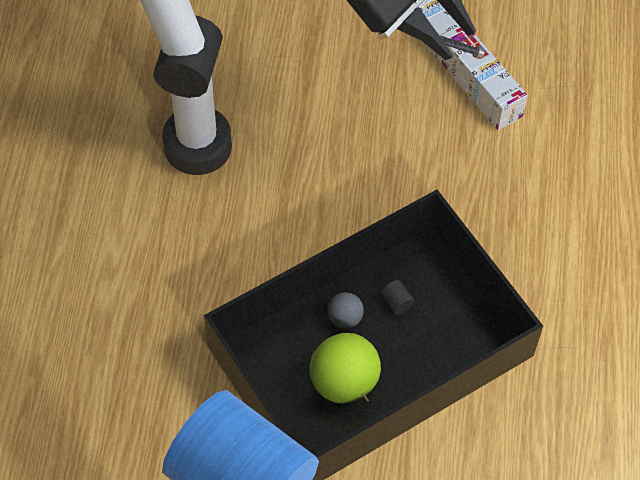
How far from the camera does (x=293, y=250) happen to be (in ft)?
5.589

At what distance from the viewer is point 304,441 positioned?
1.585 metres

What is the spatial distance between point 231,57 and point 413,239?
1.110 ft

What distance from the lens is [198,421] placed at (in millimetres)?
995

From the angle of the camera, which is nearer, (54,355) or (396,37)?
(54,355)

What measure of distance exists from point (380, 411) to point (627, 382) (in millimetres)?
274

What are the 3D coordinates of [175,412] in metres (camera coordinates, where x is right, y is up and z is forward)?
(-0.156, -0.186, 1.603)

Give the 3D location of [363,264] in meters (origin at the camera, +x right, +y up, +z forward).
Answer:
(0.050, -0.028, 1.692)

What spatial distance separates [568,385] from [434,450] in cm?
16.8

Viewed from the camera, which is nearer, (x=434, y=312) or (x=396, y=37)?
(x=434, y=312)

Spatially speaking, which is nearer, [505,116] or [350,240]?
[350,240]

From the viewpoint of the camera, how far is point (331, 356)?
5.098 ft

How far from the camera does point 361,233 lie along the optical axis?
1.629m

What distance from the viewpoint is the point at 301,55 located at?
6.040ft

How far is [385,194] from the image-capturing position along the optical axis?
1.742 metres

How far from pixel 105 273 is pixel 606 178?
59.7 centimetres

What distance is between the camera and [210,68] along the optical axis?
1596mm
